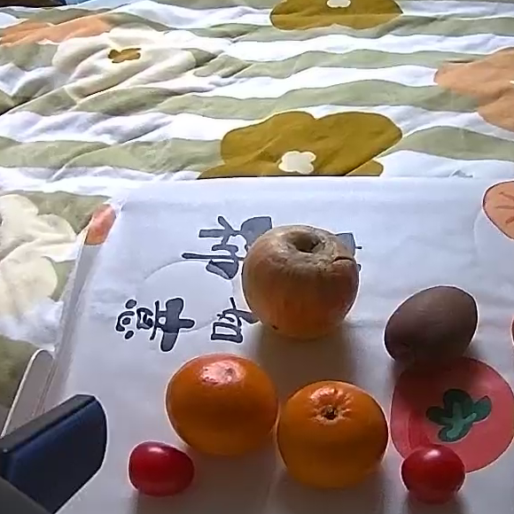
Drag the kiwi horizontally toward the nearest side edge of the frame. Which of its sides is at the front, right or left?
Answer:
right
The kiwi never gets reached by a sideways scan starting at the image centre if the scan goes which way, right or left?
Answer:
left
